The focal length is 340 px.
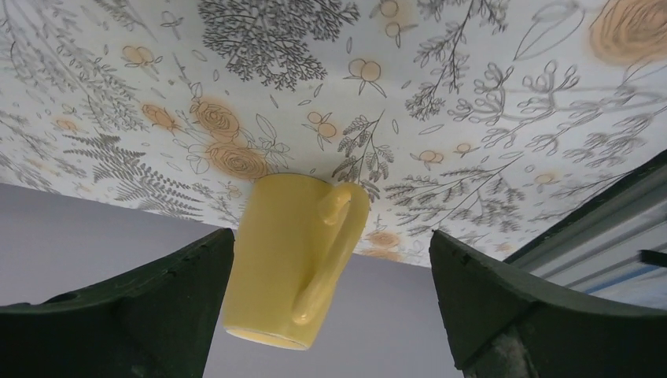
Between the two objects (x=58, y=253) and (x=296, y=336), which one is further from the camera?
(x=58, y=253)

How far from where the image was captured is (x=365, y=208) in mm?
203

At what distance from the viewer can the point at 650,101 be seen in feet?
0.470

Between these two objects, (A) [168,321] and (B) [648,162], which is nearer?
(A) [168,321]

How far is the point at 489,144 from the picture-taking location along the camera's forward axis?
181 mm

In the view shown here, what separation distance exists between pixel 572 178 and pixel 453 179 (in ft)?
0.213

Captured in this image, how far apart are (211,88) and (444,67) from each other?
119 millimetres

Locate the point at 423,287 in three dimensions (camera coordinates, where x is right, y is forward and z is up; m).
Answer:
(0.101, 0.386, -0.108)

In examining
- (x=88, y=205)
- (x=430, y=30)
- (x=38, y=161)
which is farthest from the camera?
(x=88, y=205)

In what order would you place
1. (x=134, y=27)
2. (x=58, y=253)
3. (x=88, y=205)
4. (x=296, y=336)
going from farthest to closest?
(x=88, y=205) > (x=58, y=253) > (x=296, y=336) > (x=134, y=27)

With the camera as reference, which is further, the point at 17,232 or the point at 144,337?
the point at 17,232

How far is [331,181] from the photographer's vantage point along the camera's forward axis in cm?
23.6

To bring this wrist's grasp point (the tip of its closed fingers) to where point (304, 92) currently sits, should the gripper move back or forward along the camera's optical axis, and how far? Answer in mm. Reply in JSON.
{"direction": "forward", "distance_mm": 24}

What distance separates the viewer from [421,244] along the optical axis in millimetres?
295

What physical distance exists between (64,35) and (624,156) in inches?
11.42

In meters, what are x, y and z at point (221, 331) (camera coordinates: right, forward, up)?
(-0.115, 0.339, -0.140)

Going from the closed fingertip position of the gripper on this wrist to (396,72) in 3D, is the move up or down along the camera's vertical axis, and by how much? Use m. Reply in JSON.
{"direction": "up", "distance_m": 0.073}

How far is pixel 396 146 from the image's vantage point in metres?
0.195

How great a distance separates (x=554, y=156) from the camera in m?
0.180

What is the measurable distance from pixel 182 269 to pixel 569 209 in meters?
0.231

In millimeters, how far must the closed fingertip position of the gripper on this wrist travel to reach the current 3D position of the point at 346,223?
51

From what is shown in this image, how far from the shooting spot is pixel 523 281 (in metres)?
0.086

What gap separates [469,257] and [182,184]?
243 mm

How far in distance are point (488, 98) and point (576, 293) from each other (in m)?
0.105

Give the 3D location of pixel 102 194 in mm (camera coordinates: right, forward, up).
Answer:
(-223, 321, -1)

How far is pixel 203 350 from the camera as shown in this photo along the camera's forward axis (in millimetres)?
115

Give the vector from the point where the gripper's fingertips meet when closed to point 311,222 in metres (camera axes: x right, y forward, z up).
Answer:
(-0.014, 0.072, -0.001)
